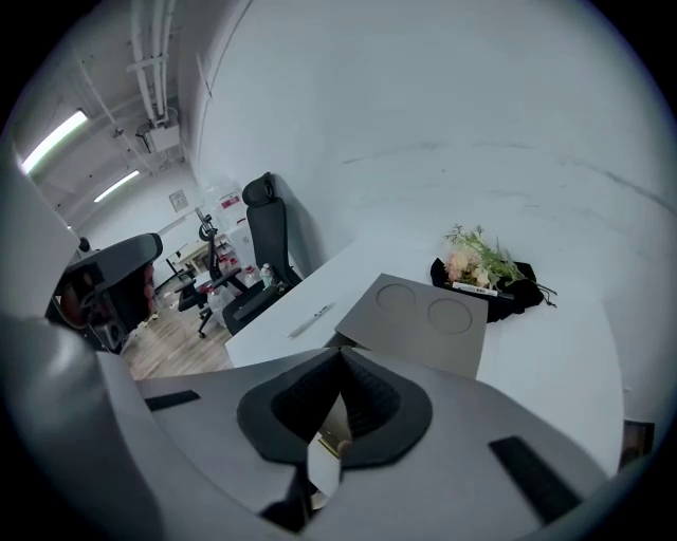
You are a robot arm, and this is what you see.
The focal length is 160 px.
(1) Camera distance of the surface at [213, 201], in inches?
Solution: 47.8
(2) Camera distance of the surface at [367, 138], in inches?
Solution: 15.8
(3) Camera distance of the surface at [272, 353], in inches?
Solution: 12.7
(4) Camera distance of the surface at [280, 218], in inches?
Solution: 31.6
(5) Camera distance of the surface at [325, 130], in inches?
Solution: 18.3
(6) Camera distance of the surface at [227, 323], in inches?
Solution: 35.9
